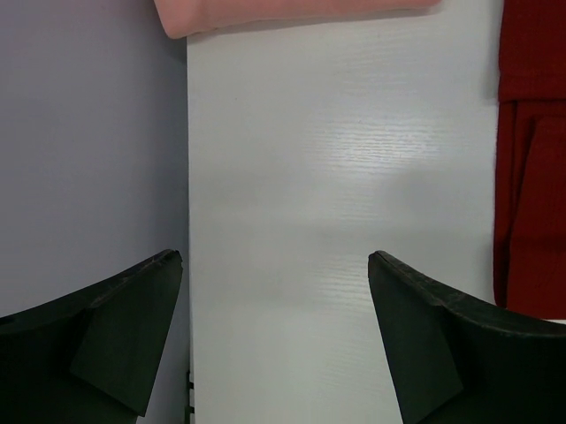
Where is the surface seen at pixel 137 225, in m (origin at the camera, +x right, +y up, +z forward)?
(-0.134, -0.008, 0.311)

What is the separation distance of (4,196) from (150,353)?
0.165m

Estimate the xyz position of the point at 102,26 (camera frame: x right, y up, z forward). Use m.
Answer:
(-0.139, 0.144, 0.260)

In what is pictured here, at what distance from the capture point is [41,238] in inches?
9.11

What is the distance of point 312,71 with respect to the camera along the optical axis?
0.277 m

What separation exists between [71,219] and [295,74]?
20.5 cm

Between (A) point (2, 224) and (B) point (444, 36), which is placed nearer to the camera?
(A) point (2, 224)

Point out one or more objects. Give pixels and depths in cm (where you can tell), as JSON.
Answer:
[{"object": "pink cloth", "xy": [293, 11]}, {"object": "red cloth", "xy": [531, 177], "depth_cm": 22.9}]

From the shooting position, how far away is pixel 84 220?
0.858 feet

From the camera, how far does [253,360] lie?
1.068 feet

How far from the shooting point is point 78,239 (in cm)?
25.8

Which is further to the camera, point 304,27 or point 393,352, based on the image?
point 304,27

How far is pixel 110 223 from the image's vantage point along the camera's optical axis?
0.931 ft

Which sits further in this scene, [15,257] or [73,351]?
[15,257]

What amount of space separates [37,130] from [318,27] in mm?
215

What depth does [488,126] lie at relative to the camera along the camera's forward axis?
0.241m

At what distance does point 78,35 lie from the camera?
243 millimetres

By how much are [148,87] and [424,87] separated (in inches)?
9.19
